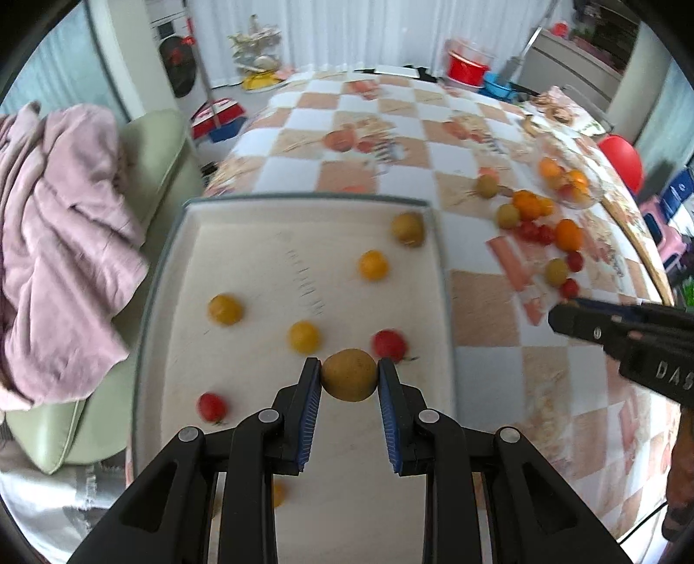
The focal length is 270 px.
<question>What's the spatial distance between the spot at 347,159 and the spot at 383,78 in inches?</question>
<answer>12.1 inches</answer>
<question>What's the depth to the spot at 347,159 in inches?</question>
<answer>10.8 inches</answer>
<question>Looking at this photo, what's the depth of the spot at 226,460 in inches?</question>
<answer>2.5 inches</answer>
